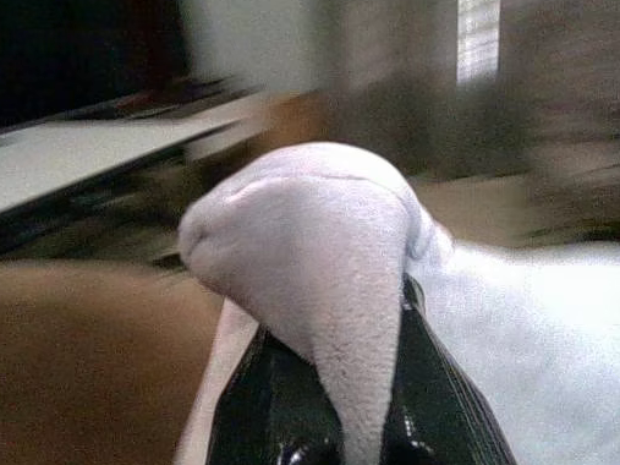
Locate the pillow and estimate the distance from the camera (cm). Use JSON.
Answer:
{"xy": [321, 245], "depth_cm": 6.4}

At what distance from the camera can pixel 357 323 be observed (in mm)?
61

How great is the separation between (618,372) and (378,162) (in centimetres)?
6.8

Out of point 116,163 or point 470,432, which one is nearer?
point 470,432

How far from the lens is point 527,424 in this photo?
0.302 ft

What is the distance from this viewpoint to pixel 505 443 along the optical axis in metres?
0.06

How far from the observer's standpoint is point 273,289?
6.6cm

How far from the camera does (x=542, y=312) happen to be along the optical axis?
0.11 meters

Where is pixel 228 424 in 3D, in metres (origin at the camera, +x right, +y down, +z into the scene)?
(-0.010, 0.023, 0.060)

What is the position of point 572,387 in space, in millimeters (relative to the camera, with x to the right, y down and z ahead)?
(51, 30, 97)

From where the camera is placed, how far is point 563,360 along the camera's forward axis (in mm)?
101

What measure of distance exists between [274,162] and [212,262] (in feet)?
0.06

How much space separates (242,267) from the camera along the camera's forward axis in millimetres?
69

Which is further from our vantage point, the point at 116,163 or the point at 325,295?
the point at 116,163

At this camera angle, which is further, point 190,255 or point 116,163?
point 116,163

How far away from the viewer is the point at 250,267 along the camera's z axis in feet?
0.23

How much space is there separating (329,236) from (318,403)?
2.1 centimetres
